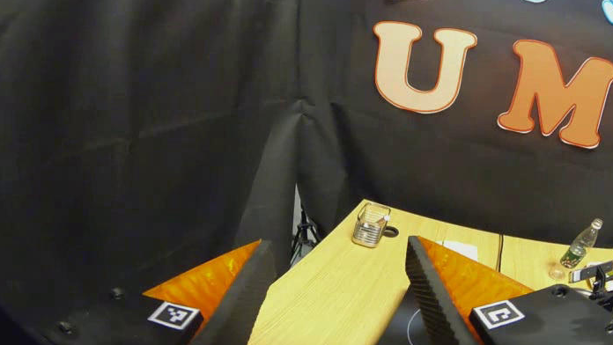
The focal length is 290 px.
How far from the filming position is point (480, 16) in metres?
0.587

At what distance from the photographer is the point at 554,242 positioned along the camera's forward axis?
27.32 inches

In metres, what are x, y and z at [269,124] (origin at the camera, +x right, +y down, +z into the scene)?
(-0.132, -0.186, 0.961)

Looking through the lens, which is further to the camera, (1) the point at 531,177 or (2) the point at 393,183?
(2) the point at 393,183

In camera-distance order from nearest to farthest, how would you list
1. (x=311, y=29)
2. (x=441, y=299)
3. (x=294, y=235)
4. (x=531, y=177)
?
(x=441, y=299) < (x=531, y=177) < (x=311, y=29) < (x=294, y=235)

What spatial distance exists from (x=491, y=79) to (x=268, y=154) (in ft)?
2.647

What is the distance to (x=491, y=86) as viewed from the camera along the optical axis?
2.172 feet

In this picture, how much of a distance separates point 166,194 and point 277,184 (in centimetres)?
48.3

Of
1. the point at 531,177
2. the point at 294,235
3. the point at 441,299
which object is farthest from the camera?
the point at 294,235

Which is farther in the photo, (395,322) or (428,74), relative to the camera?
(428,74)

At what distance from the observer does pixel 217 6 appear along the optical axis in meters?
0.606

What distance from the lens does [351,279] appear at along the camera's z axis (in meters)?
0.654

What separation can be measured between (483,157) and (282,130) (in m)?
0.720

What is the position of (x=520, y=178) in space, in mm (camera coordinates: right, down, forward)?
(671, 56, 708)

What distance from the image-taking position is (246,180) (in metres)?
0.937

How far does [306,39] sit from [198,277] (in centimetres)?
104.0

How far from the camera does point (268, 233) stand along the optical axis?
111.1cm

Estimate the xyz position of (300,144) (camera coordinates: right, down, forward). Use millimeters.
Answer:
(-24, -128, 1151)

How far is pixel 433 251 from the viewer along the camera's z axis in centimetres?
12.8

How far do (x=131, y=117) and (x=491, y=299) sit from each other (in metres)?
0.671

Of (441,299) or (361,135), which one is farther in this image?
(361,135)

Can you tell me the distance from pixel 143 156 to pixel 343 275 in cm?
58.0

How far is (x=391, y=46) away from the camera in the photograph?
80.8 centimetres
